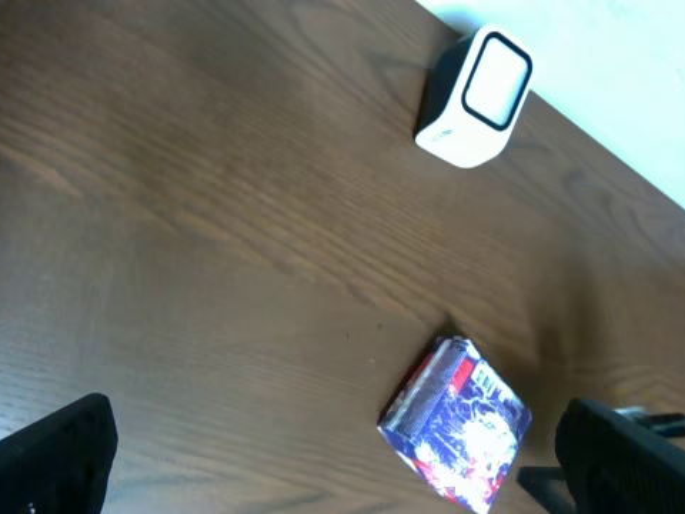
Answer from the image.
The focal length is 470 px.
How much deeper does the spot at pixel (254, 172) sit in the image than the spot at pixel (50, 294), in centimetres? Answer in a sentence. Along the optical axis, the spot at pixel (254, 172) is offset behind the spot at pixel (50, 294) by 8.8 cm.
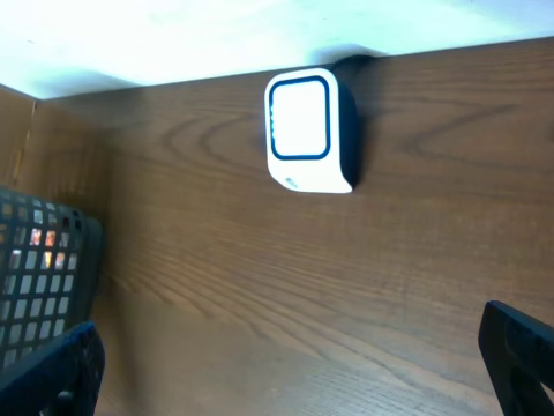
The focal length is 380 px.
How much deeper does the spot at pixel (439, 383) sit in the image than the spot at pixel (62, 354), in centimetres? Answer in a sentence. Along the optical axis, the spot at pixel (439, 383) is offset behind the spot at pixel (62, 354) by 27.0 cm.
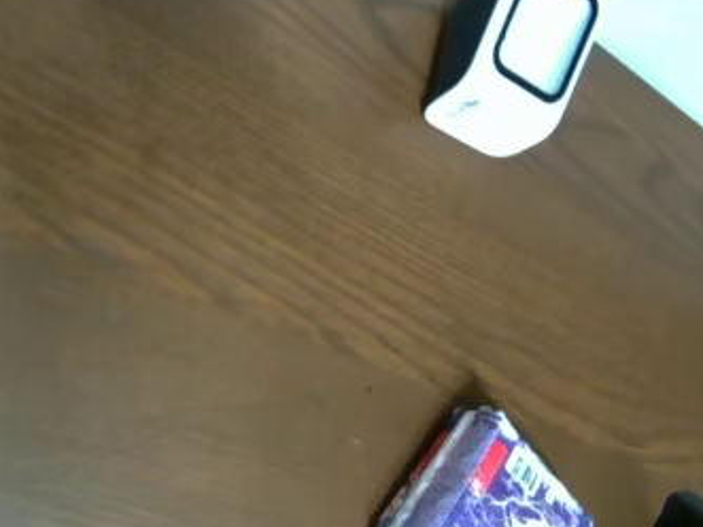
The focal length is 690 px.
How much deeper does the spot at pixel (519, 222) sit in the image than the spot at pixel (5, 472), in centimetres? Answer in a sentence. Along the optical axis, the spot at pixel (519, 222) is offset behind the spot at pixel (5, 472) by 22.8 cm.
